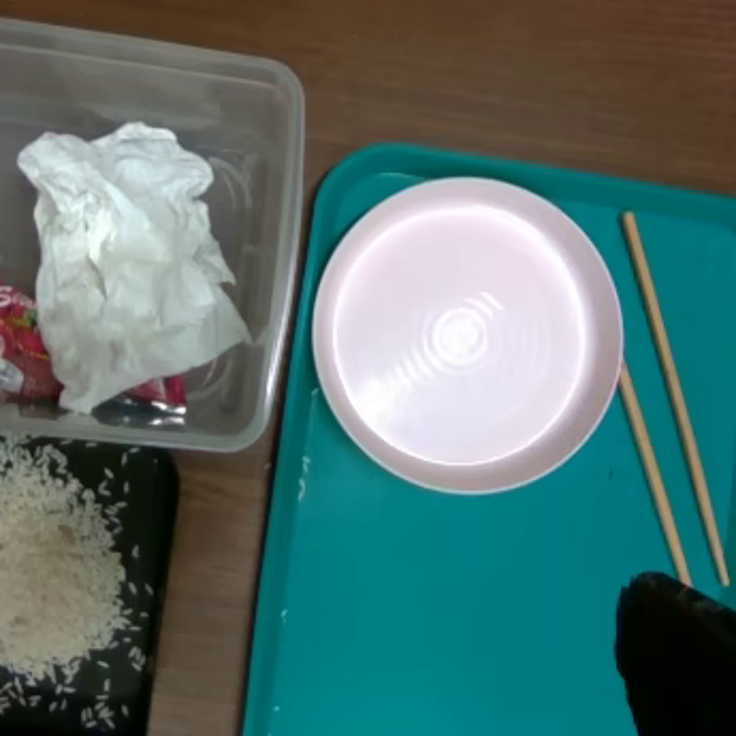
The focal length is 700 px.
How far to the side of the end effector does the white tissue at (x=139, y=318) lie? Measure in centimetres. About 8.1 centimetres left.
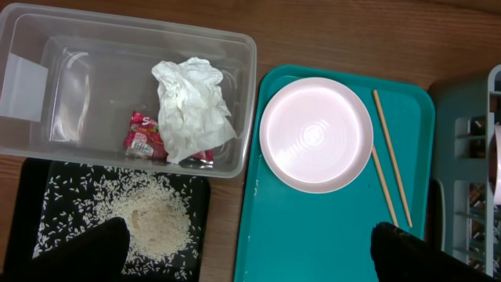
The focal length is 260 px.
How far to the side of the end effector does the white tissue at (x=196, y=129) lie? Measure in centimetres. About 8.2 centimetres left.
